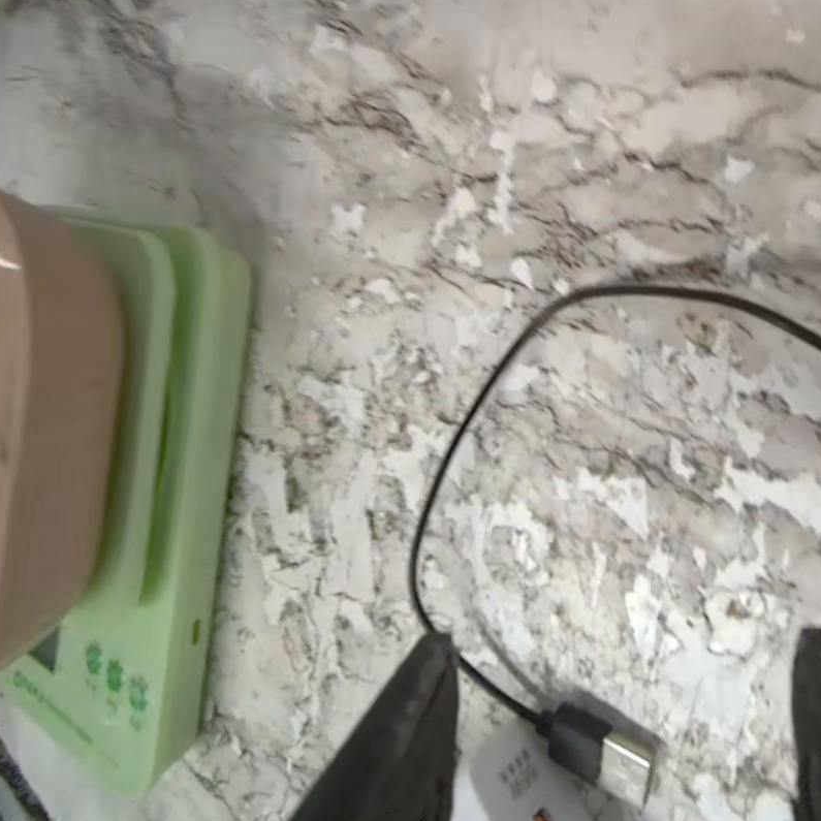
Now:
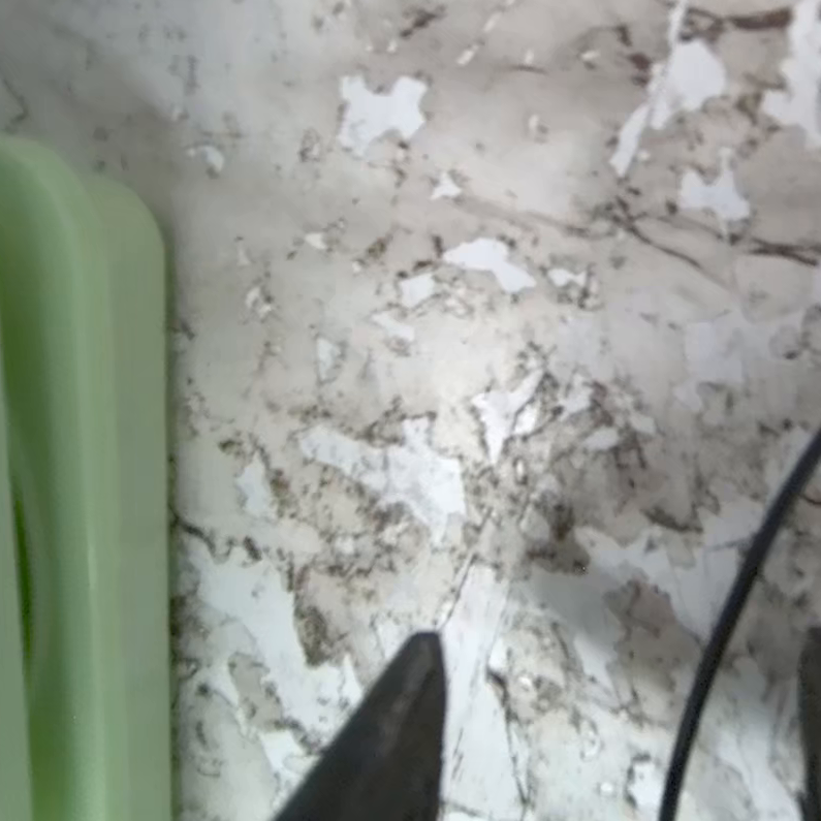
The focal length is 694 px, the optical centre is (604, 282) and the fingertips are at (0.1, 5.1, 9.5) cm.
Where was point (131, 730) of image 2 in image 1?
[195, 541]
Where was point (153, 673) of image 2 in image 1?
[213, 516]
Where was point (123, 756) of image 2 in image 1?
[189, 553]
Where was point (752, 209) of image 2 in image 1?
[482, 262]
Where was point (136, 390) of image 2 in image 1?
[228, 352]
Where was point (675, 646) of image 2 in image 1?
[445, 488]
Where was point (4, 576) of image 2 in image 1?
[156, 425]
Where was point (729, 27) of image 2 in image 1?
[476, 181]
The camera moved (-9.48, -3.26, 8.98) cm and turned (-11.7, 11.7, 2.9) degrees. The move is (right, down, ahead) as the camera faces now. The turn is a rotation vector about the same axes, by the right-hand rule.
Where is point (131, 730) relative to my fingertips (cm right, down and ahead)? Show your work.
Match in image 1: (195, 541)
Lens distortion: small
Without the rotation = (195, 541) rotated by (11.7, -11.7, -2.9) degrees = (22, 441)
Shift in y = 441 - 730 = -289 px
Pixels from centre = 441 - 282 = 159 px
Depth = (focal length · move down - pixels from centre · move ahead) / shift = (694 · (-3.26) - 159 · 8.98) / (-289) = (-2262.44 - 1427.82) / (-289) = -3690.26 / (-289) = 12.8 cm
Right of the camera ≈ -8.8 cm
Down from the camera ≈ 7.7 cm
From the fingertips = (right, down, depth) - fingertips = (-8.8, 7.7, 12.8) - (0.1, 5.1, 9.5) = (-8.9, 2.6, 3.3) cm
Is that point where the fingertips would close? no
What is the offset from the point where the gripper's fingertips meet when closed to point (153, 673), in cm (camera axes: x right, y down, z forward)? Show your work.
Match in image 1: (213, 516)
Lens distortion: small
Without the rotation = (213, 516) rotated by (11.7, -11.7, -2.9) degrees = (39, 413)
Shift in y = 413 - 673 = -260 px
Pixels from centre = 413 - 282 = 131 px
Depth = (focal length · move down - pixels from centre · move ahead) / shift = (694 · (-3.26) - 131 · 8.98) / (-260) = (-2262.44 - 1176.38) / (-260) = -3438.82 / (-260) = 13.2 cm
Right of the camera ≈ -8.6 cm
Down from the camera ≈ 7.0 cm
From the fingertips = (right, down, depth) - fingertips = (-8.6, 7.0, 13.2) - (0.1, 5.1, 9.5) = (-8.7, 1.9, 3.7) cm
Is that point where the fingertips would close? no
